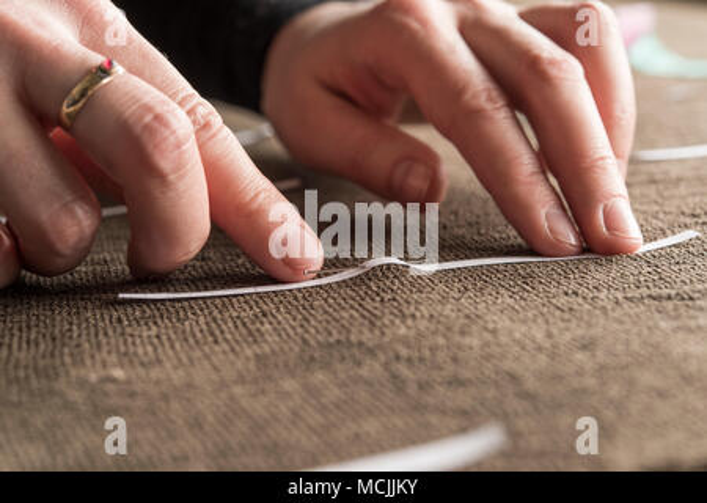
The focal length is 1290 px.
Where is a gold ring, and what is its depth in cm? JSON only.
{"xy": [87, 90], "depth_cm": 30.2}
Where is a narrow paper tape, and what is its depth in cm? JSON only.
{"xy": [391, 260], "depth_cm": 31.5}
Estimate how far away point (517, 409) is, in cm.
24.8
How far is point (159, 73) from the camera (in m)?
0.33
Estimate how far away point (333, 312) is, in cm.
29.3
